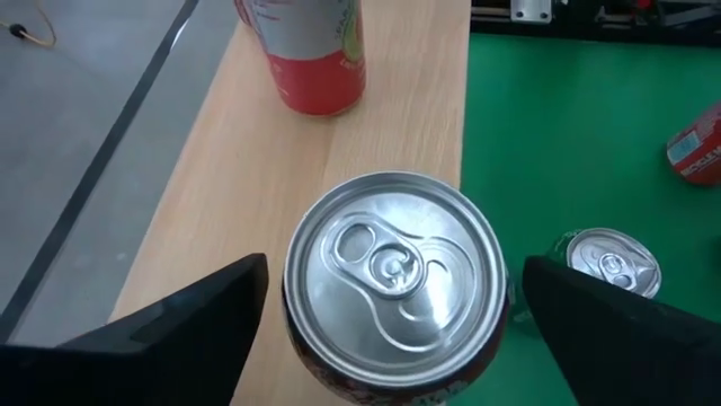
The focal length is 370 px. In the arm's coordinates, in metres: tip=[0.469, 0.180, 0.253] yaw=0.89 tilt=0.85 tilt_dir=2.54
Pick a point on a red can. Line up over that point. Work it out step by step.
Red can: pixel (309, 29)
Where the gripper would land: (397, 270)
Error right in the image ~ -0.040 m
Error up in the image ~ 0.136 m
Image right, in the arm's axes = (cos(yaw), sin(yaw)) = (cos(0.89), sin(0.89)) = (0.629, 0.777)
Image up, in the arm's axes = (-sin(yaw), cos(yaw)) = (-0.777, 0.629)
Move = error right * image right + error up * image up = -0.040 * (0.629, 0.777) + 0.136 * (-0.777, 0.629) = (-0.131, 0.054) m
Target = tip + move = (0.469, 0.180) + (-0.131, 0.054) = (0.338, 0.234) m
Length of the move = sqrt((-0.131)**2 + 0.054**2) = 0.142 m
Lined up already (within 0.02 m)? 0.142 >= 0.02, so no
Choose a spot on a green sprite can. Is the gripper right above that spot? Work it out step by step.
Green sprite can: pixel (599, 252)
Where the gripper would land: (397, 270)
Error right in the image ~ 0.129 m
Error up in the image ~ 0.049 m
Image right, in the arm's axes = (cos(yaw), sin(yaw)) = (cos(0.89), sin(0.89)) = (0.629, 0.777)
Image up, in the arm's axes = (-sin(yaw), cos(yaw)) = (-0.777, 0.629)
Move = error right * image right + error up * image up = 0.129 * (0.629, 0.777) + 0.049 * (-0.777, 0.629) = (0.043, 0.131) m
Target = tip + move = (0.469, 0.180) + (0.043, 0.131) = (0.512, 0.311) m
Length of the move = sqrt(0.043**2 + 0.131**2) = 0.138 m
Lined up (within 0.02 m)? 0.138 >= 0.02, so no
